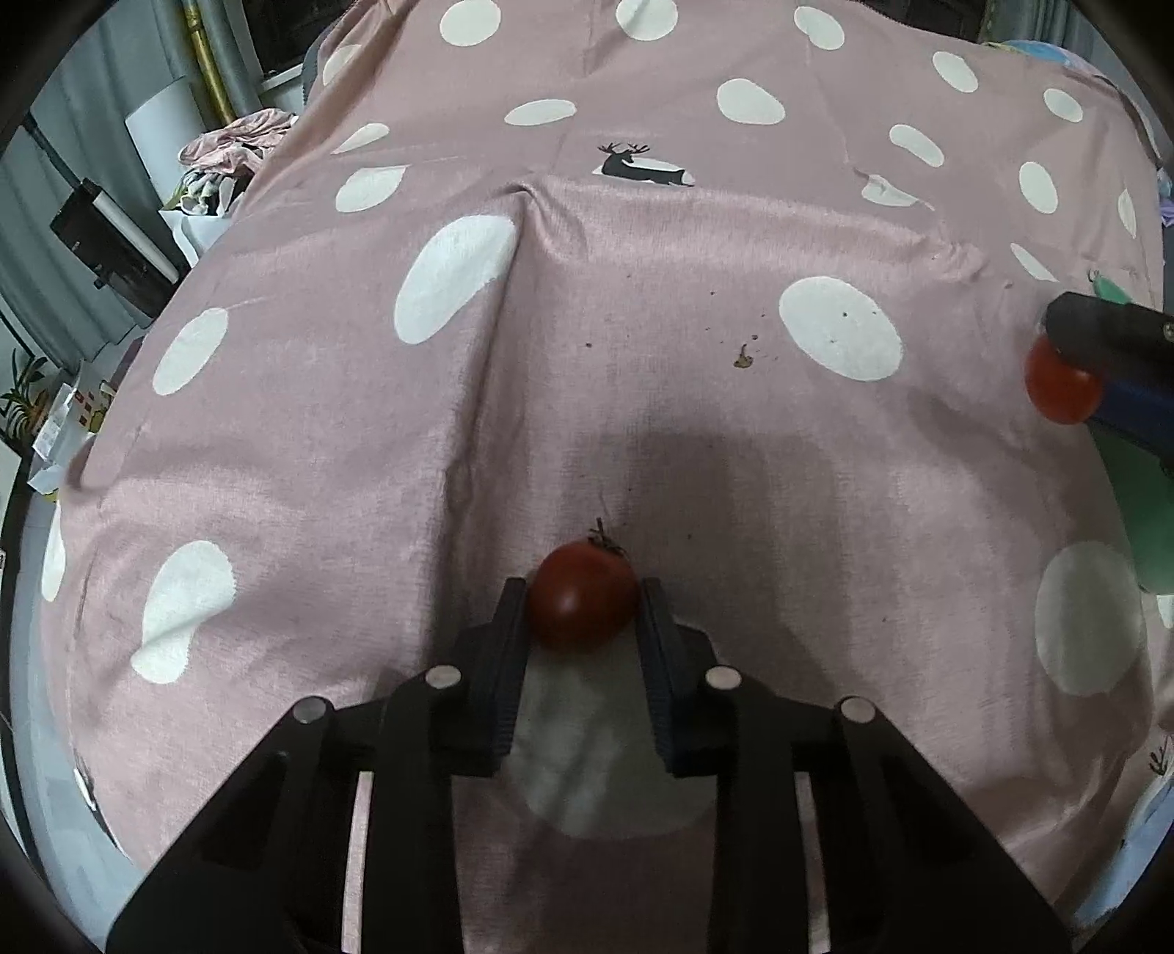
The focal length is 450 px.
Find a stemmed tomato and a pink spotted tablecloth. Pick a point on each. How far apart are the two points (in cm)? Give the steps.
Stemmed tomato: at (584, 604), depth ~ 10.7 cm
Pink spotted tablecloth: at (661, 294), depth ~ 18.8 cm
Gap across the image ~ 11.8 cm
Depth gap = 18.8 - 10.7 = 8.1 cm
Straight-line distance = sqrt(gap across the image**2 + depth gap**2) = sqrt(11.8**2 + 8.1**2) = 14.3 cm
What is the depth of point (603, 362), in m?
0.169
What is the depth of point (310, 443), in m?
0.156
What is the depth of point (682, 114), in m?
0.289
